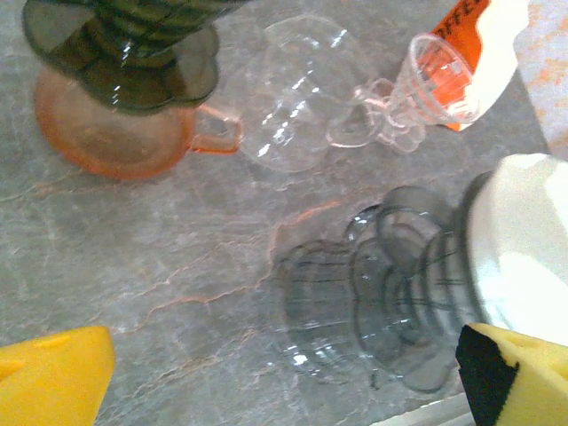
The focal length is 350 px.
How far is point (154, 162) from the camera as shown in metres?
0.26

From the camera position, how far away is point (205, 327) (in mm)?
242

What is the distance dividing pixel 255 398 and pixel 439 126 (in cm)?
41.6

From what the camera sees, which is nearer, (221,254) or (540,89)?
(221,254)

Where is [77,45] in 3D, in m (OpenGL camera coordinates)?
(-0.095, 0.079, -0.162)

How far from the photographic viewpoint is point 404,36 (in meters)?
0.51

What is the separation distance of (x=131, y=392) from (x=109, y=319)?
4.6 cm

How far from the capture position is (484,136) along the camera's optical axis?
53.1 cm

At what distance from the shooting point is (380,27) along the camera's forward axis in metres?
0.48

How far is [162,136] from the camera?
27.0 cm

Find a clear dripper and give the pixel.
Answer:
(298, 98)

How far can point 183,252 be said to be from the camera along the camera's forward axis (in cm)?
25.1

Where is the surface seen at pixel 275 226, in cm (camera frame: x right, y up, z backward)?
(-0.3, -1.1, -29.6)

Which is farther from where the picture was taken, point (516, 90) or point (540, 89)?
point (540, 89)

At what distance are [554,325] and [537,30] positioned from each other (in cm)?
86.2

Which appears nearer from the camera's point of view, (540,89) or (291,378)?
(291,378)

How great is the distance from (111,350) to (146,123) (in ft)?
0.68

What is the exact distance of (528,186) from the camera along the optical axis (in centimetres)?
12.4
